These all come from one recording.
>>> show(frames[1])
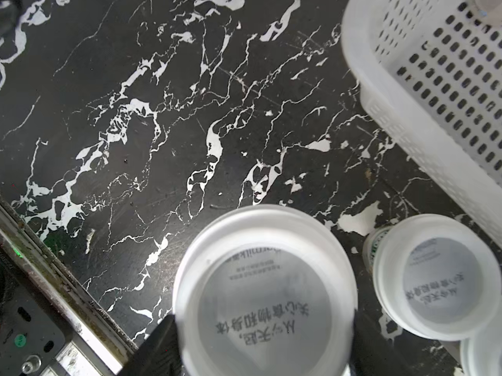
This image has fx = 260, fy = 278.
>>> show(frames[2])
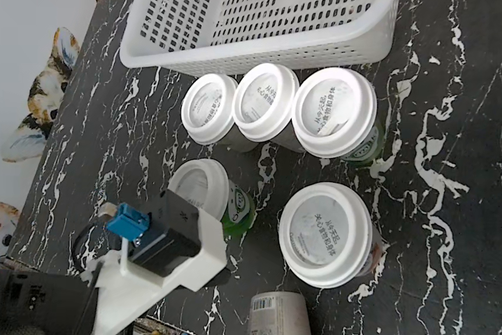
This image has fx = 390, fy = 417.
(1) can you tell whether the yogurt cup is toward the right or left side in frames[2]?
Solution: right
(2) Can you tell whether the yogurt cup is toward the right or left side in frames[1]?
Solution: right
